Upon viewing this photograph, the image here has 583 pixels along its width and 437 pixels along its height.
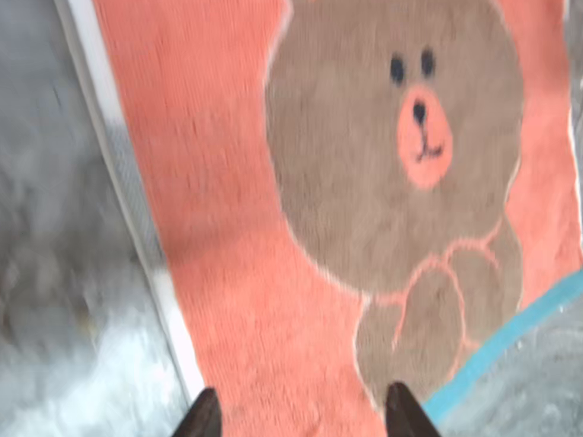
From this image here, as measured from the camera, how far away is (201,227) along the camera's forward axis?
0.452 feet

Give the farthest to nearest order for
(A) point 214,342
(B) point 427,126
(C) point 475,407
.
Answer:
(C) point 475,407 > (B) point 427,126 > (A) point 214,342

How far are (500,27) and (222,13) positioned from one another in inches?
5.98

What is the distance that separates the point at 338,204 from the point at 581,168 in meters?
0.210

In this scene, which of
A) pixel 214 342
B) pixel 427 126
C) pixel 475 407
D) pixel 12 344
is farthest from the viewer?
pixel 475 407

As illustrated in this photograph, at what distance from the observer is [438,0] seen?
174mm

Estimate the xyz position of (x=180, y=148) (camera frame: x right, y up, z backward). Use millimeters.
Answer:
(-36, 22, -130)

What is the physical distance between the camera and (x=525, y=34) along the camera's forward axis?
0.683 feet

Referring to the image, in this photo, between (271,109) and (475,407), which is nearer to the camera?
(271,109)

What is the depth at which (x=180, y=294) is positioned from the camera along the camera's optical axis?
13.8cm

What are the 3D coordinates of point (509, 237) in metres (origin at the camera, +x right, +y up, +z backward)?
(0.123, -0.010, -0.224)

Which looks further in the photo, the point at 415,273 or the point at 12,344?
the point at 415,273

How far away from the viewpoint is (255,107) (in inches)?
5.51

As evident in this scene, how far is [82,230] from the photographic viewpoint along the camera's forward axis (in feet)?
0.413

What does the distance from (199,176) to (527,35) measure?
196 millimetres

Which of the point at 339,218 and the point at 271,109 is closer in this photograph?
the point at 271,109

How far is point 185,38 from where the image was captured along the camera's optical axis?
0.125 m

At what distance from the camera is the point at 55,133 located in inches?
4.65

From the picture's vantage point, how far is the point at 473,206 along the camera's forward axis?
205 mm

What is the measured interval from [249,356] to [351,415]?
2.37 inches

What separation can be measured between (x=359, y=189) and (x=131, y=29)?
3.97 inches

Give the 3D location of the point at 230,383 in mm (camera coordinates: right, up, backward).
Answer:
(-22, -55, -152)

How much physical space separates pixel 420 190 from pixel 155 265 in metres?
0.119
